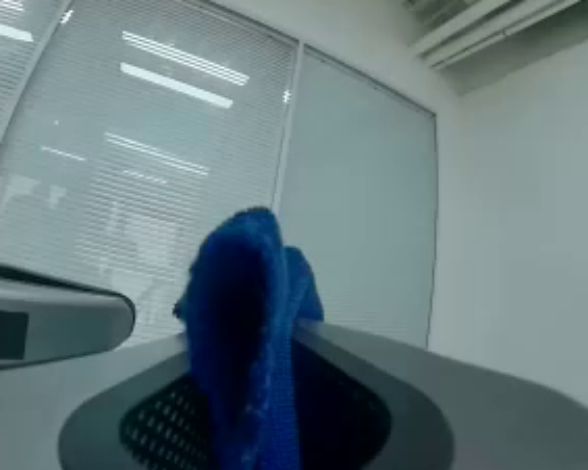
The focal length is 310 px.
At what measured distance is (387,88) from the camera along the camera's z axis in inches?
71.07

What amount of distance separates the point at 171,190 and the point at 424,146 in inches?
63.75

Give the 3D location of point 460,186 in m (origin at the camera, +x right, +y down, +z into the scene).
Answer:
(1.099, -0.289, 1.945)

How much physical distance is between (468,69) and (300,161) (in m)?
1.637

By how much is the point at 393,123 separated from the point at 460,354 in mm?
1415

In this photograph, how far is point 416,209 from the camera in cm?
183.2

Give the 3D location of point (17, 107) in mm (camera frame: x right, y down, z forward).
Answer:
(-973, -405, 807)

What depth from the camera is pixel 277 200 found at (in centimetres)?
134.0

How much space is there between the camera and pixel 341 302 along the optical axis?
1484 mm

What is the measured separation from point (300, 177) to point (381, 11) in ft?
5.113

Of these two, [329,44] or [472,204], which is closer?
[329,44]

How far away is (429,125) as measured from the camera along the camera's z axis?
6.558ft

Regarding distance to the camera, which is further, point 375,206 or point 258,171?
point 375,206

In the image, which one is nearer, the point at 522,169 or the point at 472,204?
the point at 522,169

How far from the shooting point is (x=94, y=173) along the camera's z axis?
0.958 meters

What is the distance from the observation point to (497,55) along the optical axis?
177.6 centimetres

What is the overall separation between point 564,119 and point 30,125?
2517 millimetres

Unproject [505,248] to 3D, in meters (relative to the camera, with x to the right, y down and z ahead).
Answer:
(1.189, 0.115, 1.632)

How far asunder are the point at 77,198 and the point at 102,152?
0.185 meters

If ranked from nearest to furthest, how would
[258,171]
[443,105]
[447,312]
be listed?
[258,171], [447,312], [443,105]

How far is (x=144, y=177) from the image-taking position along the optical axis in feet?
3.447

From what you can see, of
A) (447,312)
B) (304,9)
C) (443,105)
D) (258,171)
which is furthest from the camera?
(443,105)

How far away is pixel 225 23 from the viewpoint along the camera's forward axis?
1252 millimetres
